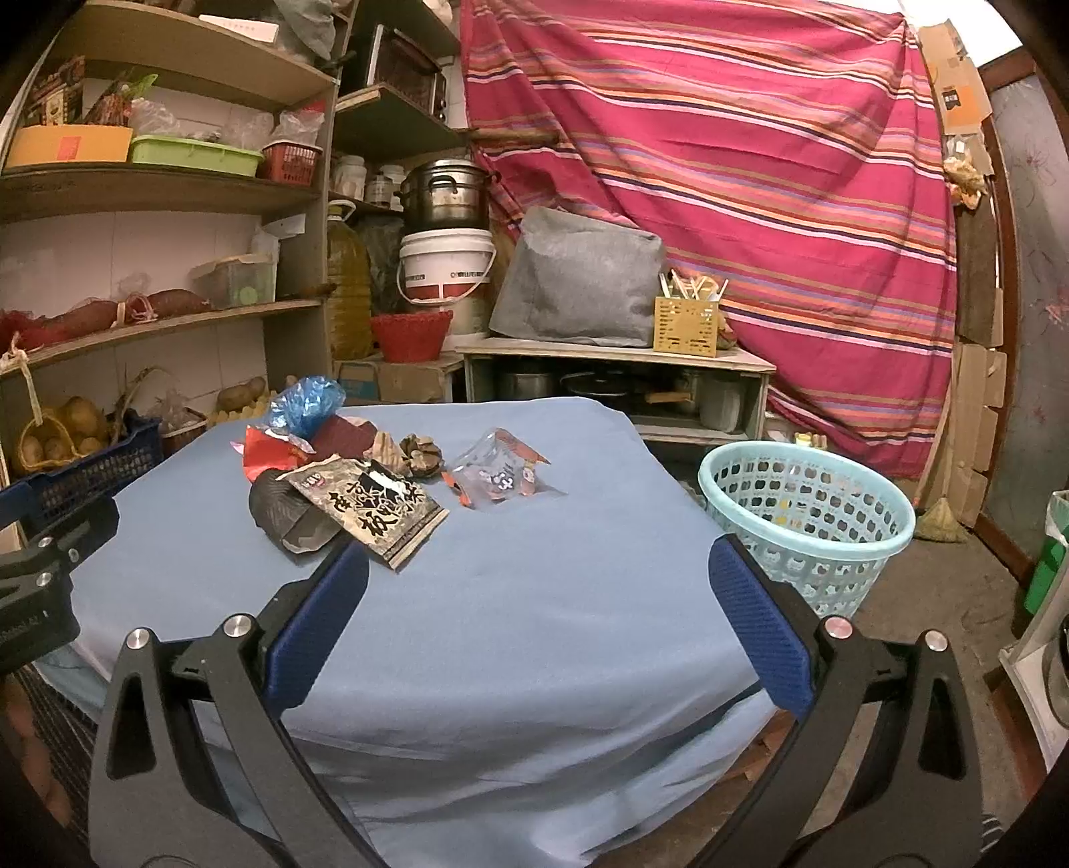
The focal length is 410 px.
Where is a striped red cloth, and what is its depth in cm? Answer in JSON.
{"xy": [735, 167], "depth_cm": 101.5}
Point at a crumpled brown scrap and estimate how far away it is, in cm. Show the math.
Pixel: (421, 456)
Edge pixels: (415, 434), (431, 477)
Apparent span = sqrt((431 - 415)^2 + (477 - 434)^2) = 46 px
Physical span: about 4.9 cm
Distance from the camera = focal length * physical span / apparent span = 410 * 4.9 / 46 = 43.7 cm
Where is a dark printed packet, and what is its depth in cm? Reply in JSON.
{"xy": [375, 505], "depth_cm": 31.3}
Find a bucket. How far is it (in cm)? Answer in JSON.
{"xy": [446, 268], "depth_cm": 114.3}
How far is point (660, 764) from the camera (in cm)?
20.3
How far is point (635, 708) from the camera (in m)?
0.186
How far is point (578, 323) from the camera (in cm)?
104.9
